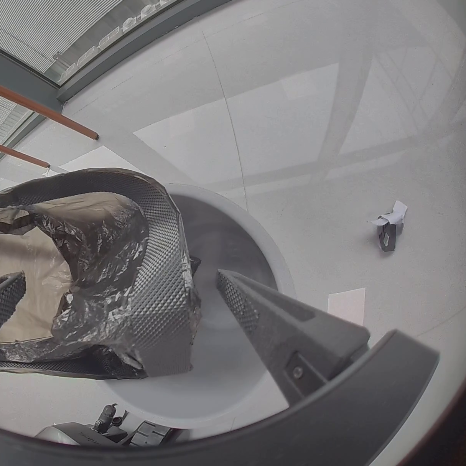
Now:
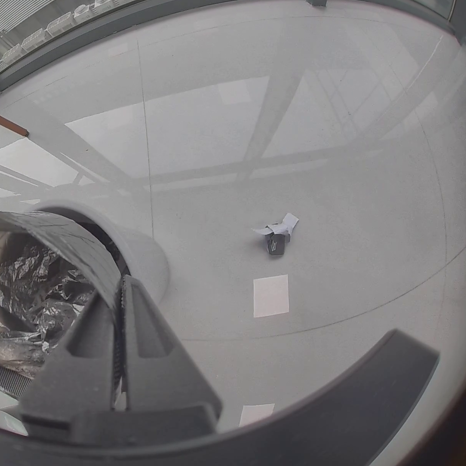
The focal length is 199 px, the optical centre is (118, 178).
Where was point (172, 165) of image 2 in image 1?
[267, 153]
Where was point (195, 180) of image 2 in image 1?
[296, 169]
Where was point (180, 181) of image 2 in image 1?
[280, 172]
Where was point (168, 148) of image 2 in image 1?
[260, 135]
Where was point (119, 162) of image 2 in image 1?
[205, 156]
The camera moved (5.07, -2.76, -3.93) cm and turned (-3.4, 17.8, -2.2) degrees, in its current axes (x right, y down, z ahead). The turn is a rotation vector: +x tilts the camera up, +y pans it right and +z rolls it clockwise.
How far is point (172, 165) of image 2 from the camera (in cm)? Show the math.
In image 1: (267, 153)
Lens distortion: too large to triangulate
Depth ≈ 40.4 cm
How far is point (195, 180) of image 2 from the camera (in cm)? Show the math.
In image 1: (296, 169)
Lens distortion: too large to triangulate
Depth ≈ 37.9 cm
